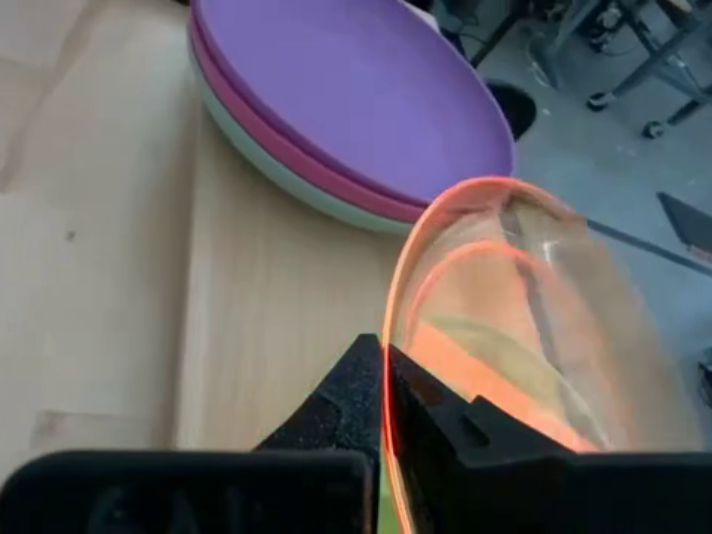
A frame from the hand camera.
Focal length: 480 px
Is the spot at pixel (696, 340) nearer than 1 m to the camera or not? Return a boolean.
false

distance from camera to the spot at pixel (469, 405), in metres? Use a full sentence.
The distance between the lens and the spot at pixel (469, 405) is 0.071 m.

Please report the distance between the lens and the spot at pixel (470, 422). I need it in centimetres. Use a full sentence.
In camera coordinates, the spot at pixel (470, 422) has a depth of 6.6 cm.

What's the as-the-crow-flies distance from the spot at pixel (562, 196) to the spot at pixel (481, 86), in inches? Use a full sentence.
distance from the spot at pixel (562, 196) to the spot at pixel (481, 86) is roughly 89.1 in

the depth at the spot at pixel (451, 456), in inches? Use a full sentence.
From where the picture was taken, the spot at pixel (451, 456) is about 2.4 in away.

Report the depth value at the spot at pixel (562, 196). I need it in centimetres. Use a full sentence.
Along the camera's viewing axis, the spot at pixel (562, 196) is 236.0 cm out.

